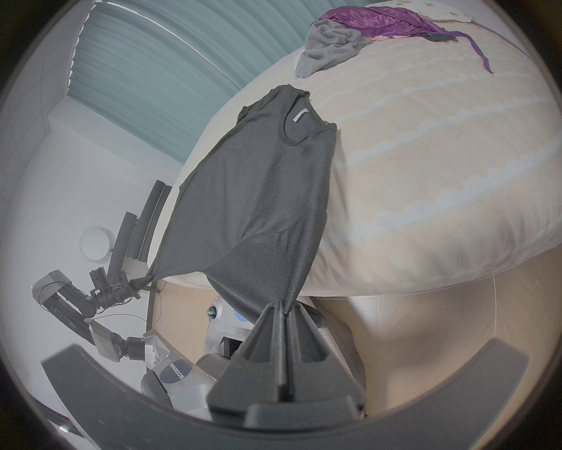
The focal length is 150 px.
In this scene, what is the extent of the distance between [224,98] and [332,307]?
2087 millimetres

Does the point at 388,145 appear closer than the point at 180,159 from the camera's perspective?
Yes

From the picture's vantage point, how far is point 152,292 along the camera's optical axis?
5.451 ft

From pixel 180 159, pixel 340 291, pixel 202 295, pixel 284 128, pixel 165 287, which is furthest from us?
pixel 180 159

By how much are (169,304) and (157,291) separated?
626 mm

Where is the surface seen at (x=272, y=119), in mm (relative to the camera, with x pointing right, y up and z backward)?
(-17, 219, -276)

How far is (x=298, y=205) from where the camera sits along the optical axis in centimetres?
15.1

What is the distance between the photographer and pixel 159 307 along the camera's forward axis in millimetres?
1547

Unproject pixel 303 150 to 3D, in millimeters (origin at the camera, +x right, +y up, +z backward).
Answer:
(30, 96, -183)

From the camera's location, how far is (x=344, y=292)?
0.14 meters

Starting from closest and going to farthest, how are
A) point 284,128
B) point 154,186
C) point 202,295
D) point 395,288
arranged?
point 395,288 < point 284,128 < point 202,295 < point 154,186

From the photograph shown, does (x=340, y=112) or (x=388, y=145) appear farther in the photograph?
(x=340, y=112)

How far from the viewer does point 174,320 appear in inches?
45.80

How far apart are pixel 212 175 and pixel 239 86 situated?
1.62m

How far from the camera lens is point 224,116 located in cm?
72.9

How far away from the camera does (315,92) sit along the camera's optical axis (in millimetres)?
244

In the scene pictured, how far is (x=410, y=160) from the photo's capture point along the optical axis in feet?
0.35

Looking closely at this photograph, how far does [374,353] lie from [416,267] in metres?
0.47

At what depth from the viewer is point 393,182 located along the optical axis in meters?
0.11

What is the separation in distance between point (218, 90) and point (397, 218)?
6.602 feet

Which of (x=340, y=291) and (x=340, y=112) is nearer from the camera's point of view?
(x=340, y=291)

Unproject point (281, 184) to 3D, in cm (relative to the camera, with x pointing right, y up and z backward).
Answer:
(0.1, 4.9, -18.2)

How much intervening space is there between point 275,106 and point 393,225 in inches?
13.24
